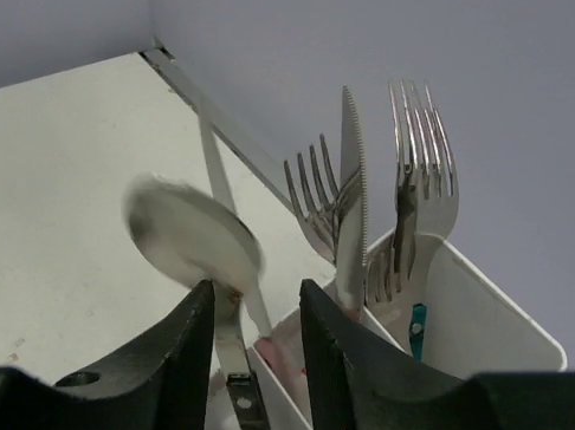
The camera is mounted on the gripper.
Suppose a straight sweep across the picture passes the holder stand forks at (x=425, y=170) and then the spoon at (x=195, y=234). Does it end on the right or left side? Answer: Left
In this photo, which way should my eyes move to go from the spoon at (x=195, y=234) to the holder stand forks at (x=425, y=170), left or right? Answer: Right
